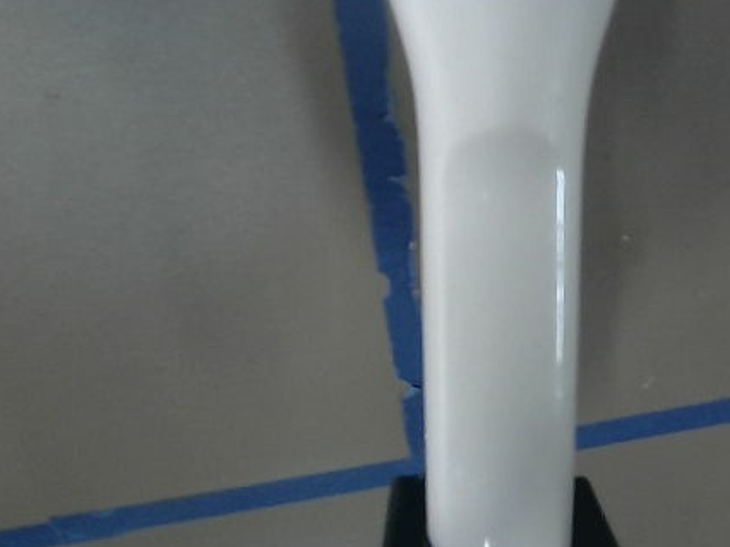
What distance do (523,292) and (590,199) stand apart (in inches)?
2.73

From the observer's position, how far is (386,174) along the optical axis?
0.169 m

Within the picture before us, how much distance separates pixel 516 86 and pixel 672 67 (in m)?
0.070

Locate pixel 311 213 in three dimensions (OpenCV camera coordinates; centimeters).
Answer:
(-1.2, -1.3, 17.3)

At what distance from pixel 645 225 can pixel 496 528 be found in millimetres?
88

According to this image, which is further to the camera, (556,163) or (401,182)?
(401,182)

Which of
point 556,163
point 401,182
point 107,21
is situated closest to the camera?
point 556,163

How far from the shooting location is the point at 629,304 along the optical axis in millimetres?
194

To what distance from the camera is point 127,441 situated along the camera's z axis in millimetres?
207

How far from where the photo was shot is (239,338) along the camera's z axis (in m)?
0.191

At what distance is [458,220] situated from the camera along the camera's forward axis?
11.5cm

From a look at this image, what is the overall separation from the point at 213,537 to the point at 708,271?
0.152 meters

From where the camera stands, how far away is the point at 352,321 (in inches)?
7.50

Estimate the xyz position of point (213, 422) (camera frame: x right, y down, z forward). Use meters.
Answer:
(-0.038, 0.037, 0.205)

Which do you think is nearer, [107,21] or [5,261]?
[107,21]

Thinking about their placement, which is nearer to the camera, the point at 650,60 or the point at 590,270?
the point at 650,60

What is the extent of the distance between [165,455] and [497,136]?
0.457 feet

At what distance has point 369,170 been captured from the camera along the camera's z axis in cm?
16.8

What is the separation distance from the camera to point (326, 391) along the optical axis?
20.3 centimetres

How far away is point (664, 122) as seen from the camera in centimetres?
16.7

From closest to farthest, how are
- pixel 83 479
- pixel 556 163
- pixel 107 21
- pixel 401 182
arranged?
pixel 556 163
pixel 107 21
pixel 401 182
pixel 83 479

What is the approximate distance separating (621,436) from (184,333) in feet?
0.399

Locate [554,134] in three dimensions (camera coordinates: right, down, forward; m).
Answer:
(0.027, -0.020, 0.110)
